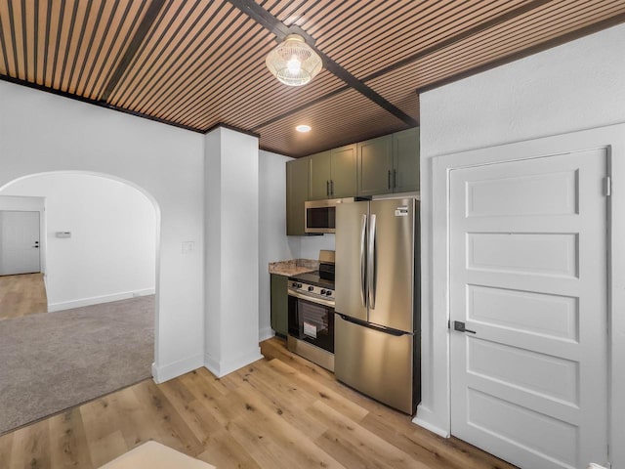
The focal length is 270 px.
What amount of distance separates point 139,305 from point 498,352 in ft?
19.5

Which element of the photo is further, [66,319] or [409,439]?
[66,319]

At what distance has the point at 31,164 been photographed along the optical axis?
2.08 m

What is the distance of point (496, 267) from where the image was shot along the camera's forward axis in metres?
1.80

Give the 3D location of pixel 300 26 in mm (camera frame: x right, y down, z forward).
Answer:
(-64, -1087, 1425)

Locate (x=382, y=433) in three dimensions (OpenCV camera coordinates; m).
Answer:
(0.53, 1.50, 2.05)

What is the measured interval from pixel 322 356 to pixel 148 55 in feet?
9.82

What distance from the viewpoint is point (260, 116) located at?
265 centimetres

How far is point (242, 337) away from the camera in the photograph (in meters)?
3.07

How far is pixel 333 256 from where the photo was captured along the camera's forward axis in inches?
141

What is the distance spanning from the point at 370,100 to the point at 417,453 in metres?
2.66

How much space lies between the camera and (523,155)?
167 cm

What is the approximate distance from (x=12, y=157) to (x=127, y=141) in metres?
0.79

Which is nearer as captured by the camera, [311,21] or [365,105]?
[311,21]

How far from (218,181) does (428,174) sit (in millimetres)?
2054

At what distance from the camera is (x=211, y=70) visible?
185 cm

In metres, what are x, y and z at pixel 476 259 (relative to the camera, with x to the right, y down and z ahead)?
(1.14, 0.17, 1.89)

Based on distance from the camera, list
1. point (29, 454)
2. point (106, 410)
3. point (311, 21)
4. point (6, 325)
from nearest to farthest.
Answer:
point (311, 21), point (29, 454), point (106, 410), point (6, 325)

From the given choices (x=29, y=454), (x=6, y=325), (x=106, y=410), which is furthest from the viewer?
(x=6, y=325)

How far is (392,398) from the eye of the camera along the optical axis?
7.53 ft

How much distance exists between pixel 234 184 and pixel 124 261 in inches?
179

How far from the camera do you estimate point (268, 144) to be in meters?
3.50

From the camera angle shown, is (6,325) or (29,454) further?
(6,325)
